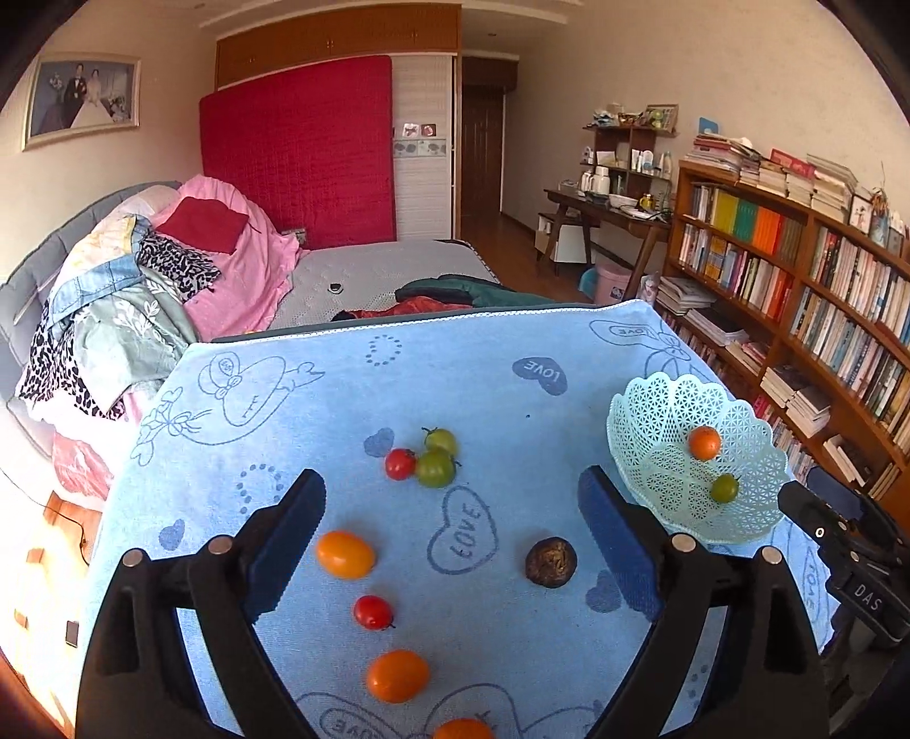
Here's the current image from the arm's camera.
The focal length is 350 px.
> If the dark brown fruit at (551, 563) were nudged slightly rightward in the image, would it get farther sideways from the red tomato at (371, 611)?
yes
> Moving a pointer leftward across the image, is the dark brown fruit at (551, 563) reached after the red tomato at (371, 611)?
no
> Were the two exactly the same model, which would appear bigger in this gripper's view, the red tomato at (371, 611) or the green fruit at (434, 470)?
the red tomato
